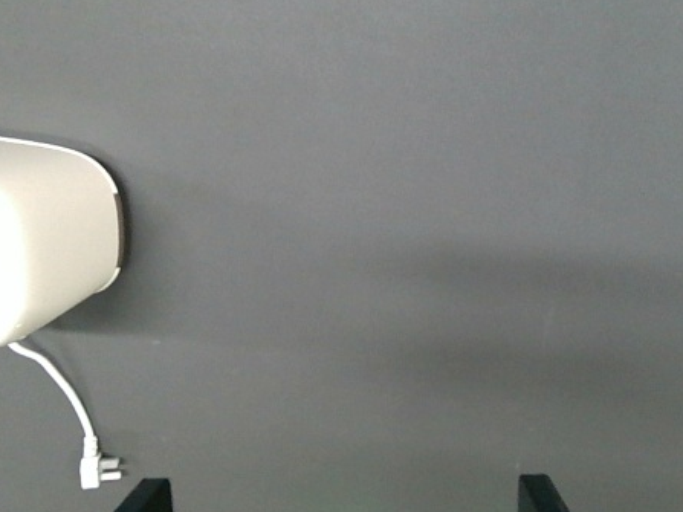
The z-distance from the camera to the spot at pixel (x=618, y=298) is 53.1 cm.
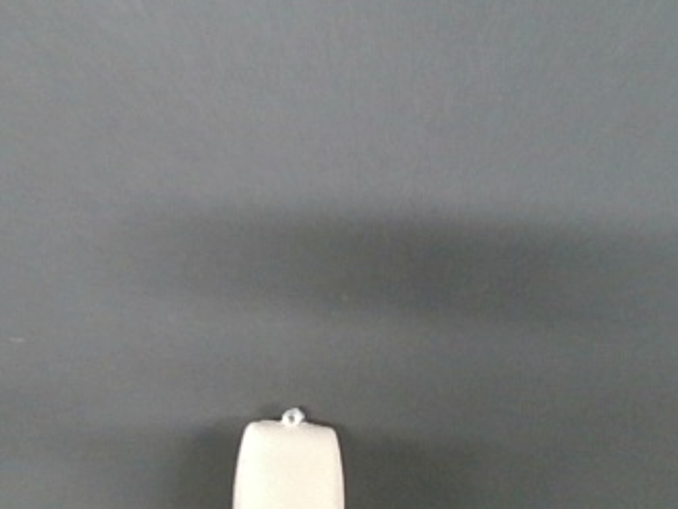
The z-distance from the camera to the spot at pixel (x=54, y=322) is 27.5 cm.
